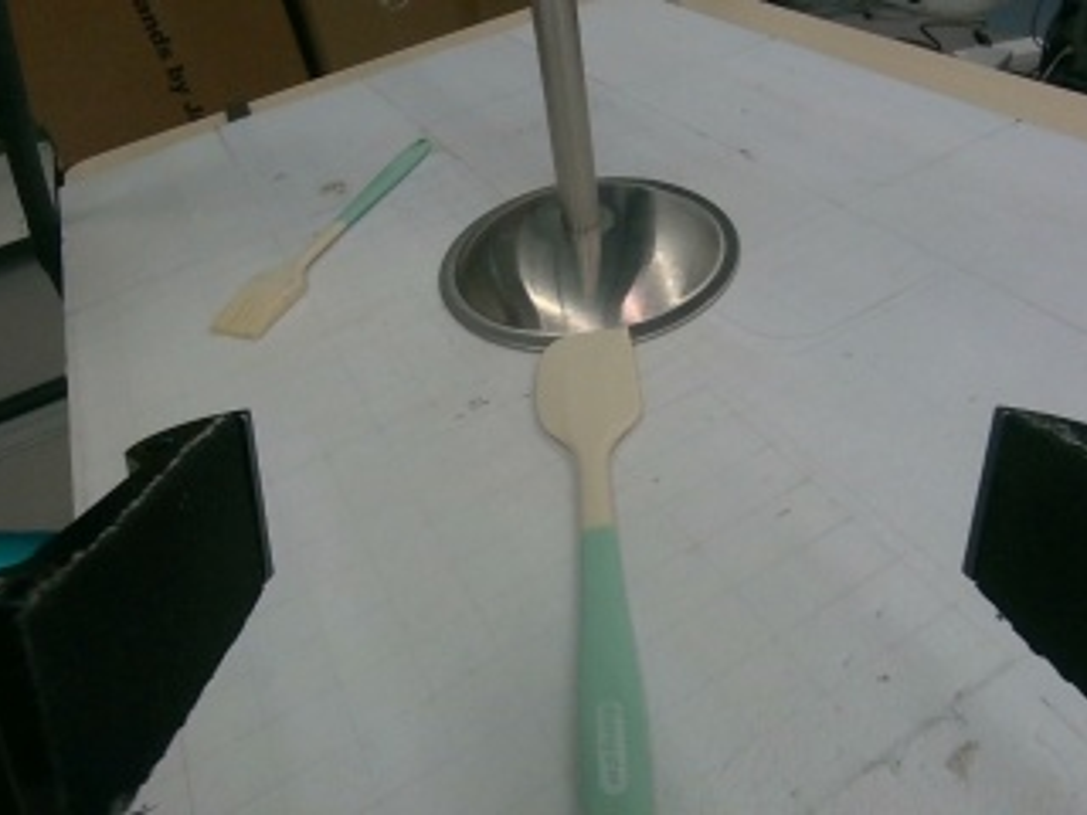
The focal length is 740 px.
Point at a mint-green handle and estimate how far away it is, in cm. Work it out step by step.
Position in the image: (613, 752)
Opposite edges: (579, 670), (636, 670)
Apparent size = 636 - 579 = 57 px
Physical size ≈ 1.6 cm
Distance = focal length * physical size / apparent size = 740 * 1.6 / 57 = 20.8 cm
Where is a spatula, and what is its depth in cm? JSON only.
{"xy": [589, 392], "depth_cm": 29.3}
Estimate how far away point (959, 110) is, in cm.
41.2
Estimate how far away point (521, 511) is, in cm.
25.9
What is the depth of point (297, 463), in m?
0.294
